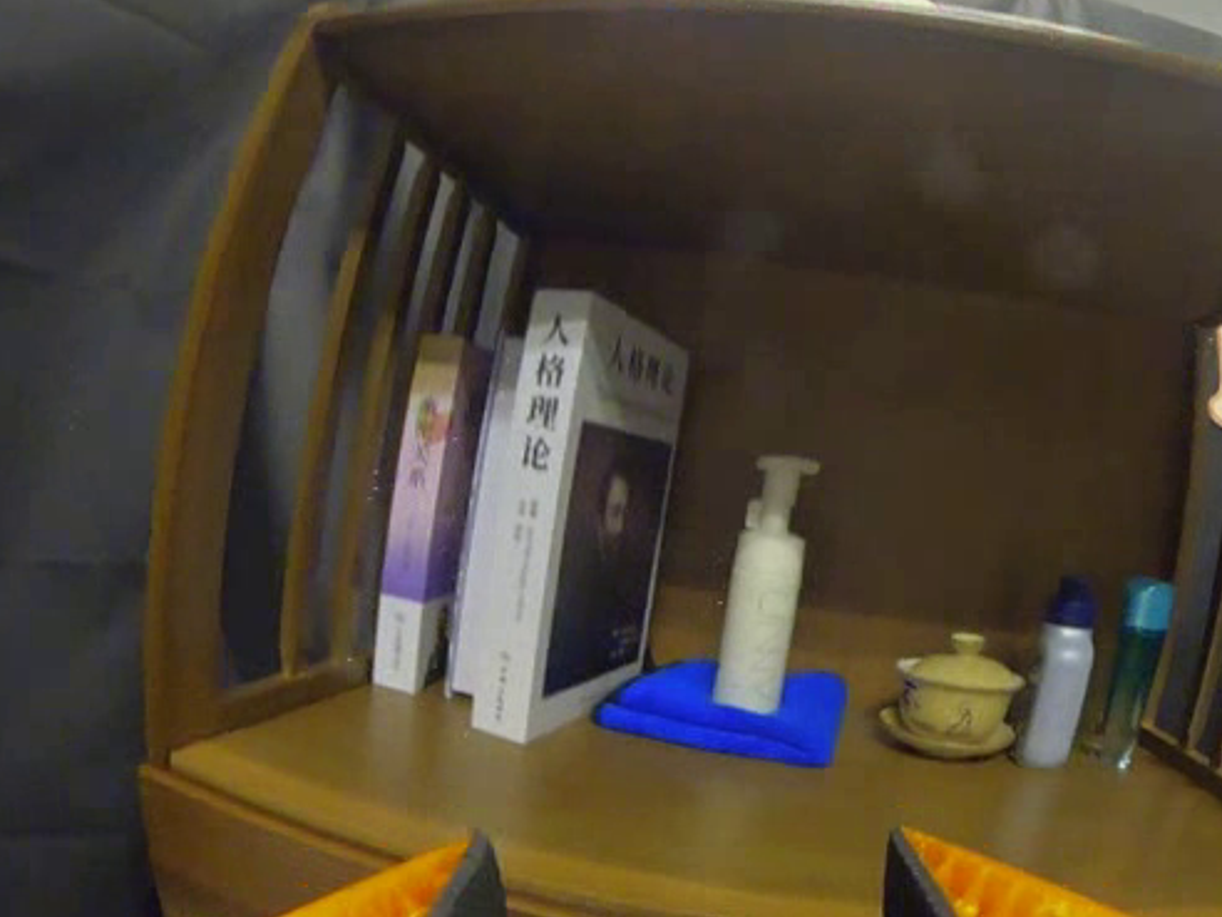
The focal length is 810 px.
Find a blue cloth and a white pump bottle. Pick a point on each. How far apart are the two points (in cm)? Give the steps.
Blue cloth: at (659, 709), depth ≈ 45.5 cm
White pump bottle: at (758, 615), depth ≈ 49.4 cm
Difference across the image ≈ 8.3 cm
Depth difference = 49.4 - 45.5 = 3.9 cm
Straight-line distance = √(difference across the image² + depth difference²) = √(8.3² + 3.9²) = 9.2 cm
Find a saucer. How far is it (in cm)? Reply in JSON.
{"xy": [935, 746], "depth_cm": 45.2}
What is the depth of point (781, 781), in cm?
40.4
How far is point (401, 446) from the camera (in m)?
0.451
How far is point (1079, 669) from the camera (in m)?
0.440
